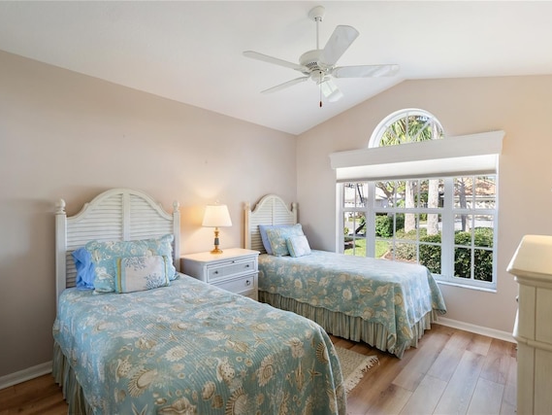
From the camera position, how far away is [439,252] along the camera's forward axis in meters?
3.32

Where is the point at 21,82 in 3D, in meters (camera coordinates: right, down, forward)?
(-1.90, -0.94, 2.24)

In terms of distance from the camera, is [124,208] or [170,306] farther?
[124,208]

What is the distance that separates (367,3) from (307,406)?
2526 mm

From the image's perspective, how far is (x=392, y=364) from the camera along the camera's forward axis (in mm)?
2382

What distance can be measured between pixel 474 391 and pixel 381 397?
2.25 feet

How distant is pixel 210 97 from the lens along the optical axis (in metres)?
3.16

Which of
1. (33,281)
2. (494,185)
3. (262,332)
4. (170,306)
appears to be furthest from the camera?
(494,185)

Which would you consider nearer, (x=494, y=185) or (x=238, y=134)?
(x=494, y=185)

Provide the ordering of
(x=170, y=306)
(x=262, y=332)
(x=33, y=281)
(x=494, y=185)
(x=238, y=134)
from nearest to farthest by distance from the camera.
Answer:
(x=262, y=332), (x=170, y=306), (x=33, y=281), (x=494, y=185), (x=238, y=134)

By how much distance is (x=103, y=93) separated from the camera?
262 centimetres

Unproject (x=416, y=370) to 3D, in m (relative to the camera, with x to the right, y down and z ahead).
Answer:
(1.14, 1.31, 2.29)

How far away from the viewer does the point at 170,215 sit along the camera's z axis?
2967mm

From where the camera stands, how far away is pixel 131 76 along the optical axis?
8.62ft

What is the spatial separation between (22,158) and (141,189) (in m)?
0.87

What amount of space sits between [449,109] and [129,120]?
330cm

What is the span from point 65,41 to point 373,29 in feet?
7.58

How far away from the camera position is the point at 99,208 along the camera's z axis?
99.9 inches

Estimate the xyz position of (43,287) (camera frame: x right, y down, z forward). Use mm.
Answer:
(-1834, 628, 2350)

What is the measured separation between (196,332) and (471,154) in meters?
3.04

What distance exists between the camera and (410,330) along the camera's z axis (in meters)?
2.43

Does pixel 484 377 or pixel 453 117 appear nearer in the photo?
pixel 484 377

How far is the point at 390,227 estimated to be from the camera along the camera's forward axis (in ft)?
12.1
